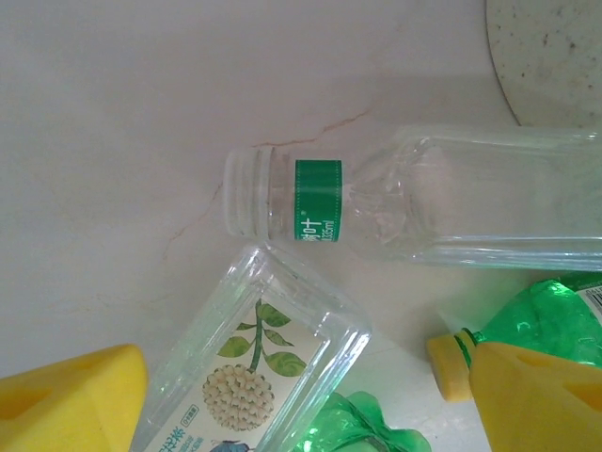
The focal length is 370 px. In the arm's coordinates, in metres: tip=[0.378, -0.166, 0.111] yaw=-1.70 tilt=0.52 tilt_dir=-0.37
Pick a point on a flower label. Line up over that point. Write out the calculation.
Flower label: at (254, 377)
Going straight down, the gripper lands at: (295, 335)
Error right in the picture: about -0.013 m
Error up in the picture: about -0.013 m
Picture right, in the arm's axes = (cos(yaw), sin(yaw)) = (cos(-1.70), sin(-1.70)) = (-0.129, -0.992)
Picture up, in the arm's axes = (-sin(yaw), cos(yaw)) = (0.992, -0.129)
Move = error right * picture right + error up * picture up = -0.013 * (-0.129, -0.992) + (-0.013) * (0.992, -0.129) = (-0.011, 0.015) m
Target = tip + move = (0.378, -0.166) + (-0.011, 0.015) = (0.367, -0.151) m
Distance to move = sqrt((-0.011)^2 + 0.015^2) = 0.019 m
Lined up to begin with (within 0.02 m)? 0.019 < 0.02, so yes
